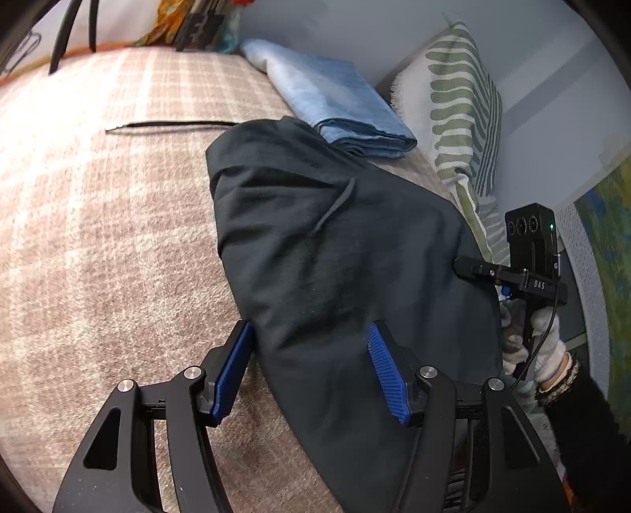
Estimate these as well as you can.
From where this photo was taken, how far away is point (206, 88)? Approx. 0.194 m.
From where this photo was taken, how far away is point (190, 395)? Approx. 0.060 m.
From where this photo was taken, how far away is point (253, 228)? Approx. 0.136 m.
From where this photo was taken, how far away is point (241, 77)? Approx. 0.240 m.
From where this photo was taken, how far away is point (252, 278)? Approx. 0.125 m.
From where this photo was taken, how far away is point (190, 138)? Approx. 0.158 m.
